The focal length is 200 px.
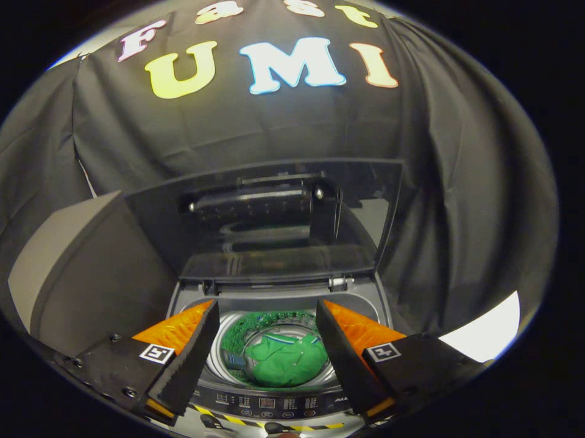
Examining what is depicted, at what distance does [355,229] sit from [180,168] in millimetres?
726

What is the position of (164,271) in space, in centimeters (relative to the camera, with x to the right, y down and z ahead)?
(-24.0, 11.6, 30.3)

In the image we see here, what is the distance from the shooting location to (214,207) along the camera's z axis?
0.218 metres

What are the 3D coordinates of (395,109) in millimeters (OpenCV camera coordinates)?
(445, -517, 602)

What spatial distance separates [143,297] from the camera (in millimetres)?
232

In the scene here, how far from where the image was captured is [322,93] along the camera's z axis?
570mm

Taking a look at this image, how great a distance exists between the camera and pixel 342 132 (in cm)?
66.9

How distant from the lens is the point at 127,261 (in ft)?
0.707

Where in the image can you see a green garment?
(280, 362)

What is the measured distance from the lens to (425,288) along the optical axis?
29.99 inches

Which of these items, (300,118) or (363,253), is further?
(300,118)

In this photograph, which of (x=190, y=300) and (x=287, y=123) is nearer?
(x=190, y=300)

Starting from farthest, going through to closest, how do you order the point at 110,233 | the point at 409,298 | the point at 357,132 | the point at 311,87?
the point at 409,298 > the point at 357,132 > the point at 311,87 > the point at 110,233

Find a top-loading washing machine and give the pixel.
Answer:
[278,302]

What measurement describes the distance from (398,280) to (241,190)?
1068 mm

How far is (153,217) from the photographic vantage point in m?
0.228

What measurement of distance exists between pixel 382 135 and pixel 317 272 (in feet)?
2.315

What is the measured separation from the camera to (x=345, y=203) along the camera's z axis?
0.745 ft

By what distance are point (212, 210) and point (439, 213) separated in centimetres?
85.2
